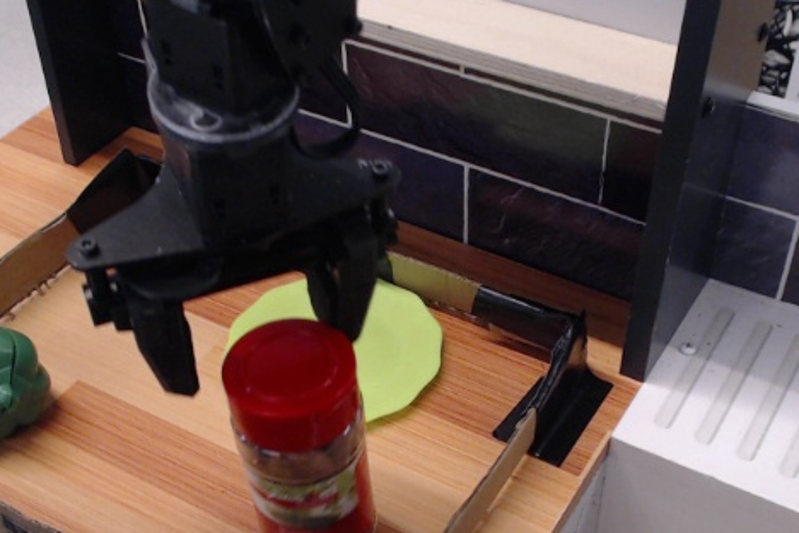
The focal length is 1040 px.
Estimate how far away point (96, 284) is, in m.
0.306
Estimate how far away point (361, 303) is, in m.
0.347
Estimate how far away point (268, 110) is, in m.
0.269
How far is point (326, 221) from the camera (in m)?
0.334
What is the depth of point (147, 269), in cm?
30.9
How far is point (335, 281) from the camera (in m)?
0.339
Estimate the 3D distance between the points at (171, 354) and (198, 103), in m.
0.089
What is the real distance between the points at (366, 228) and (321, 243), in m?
0.015
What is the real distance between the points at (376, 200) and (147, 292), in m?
0.077
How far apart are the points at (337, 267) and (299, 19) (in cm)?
9.5
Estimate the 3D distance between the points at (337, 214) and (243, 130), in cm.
6.6
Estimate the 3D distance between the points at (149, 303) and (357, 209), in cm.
7.1
